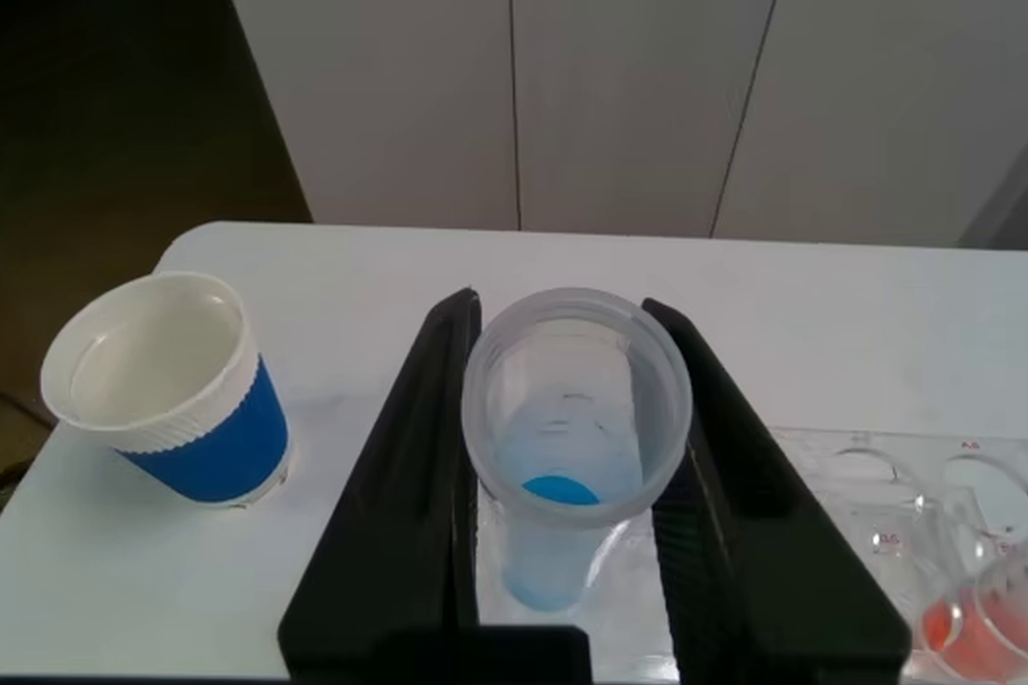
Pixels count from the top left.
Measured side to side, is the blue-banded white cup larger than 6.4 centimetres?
yes

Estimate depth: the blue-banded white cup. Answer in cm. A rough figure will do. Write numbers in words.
twenty-five centimetres

